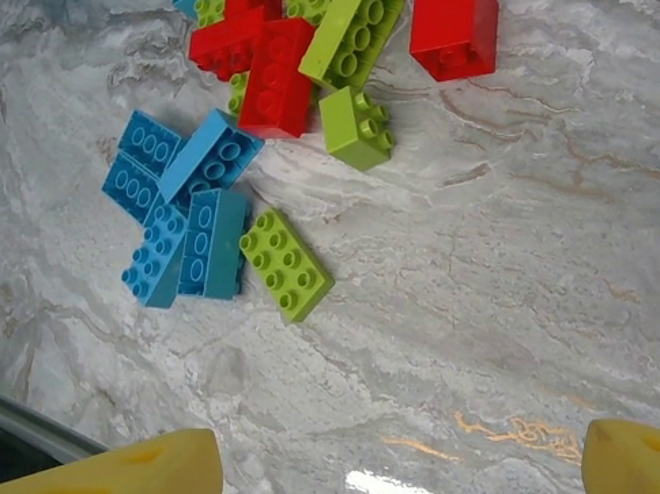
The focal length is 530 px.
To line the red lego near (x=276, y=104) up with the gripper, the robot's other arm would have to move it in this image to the right.
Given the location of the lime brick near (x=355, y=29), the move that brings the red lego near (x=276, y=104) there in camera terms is 1.7 inches to the right, 1.5 inches up and 0.4 inches back.
